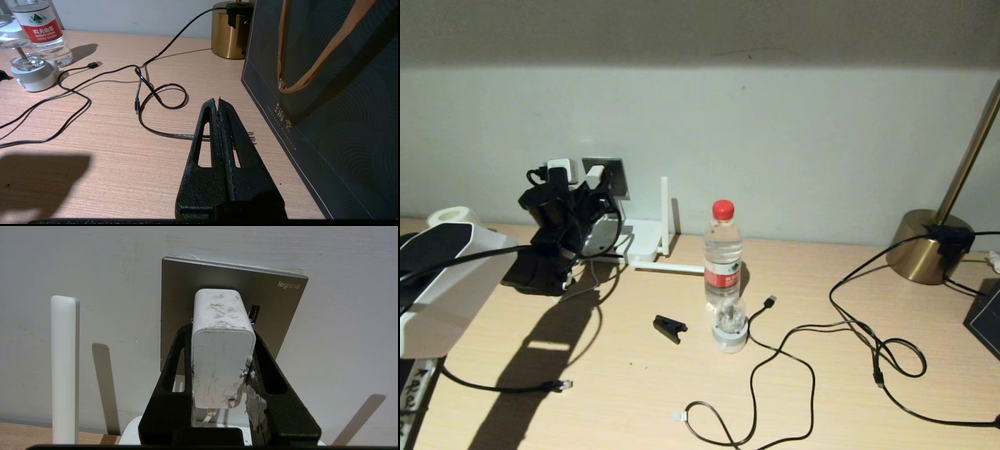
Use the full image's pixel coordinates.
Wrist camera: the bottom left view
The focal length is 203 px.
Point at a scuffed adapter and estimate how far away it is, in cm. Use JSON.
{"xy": [222, 350], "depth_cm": 10.0}
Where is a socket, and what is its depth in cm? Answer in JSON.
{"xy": [276, 316], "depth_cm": 13.7}
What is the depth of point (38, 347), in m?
0.171
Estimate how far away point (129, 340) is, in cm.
16.2
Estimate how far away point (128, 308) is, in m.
0.148
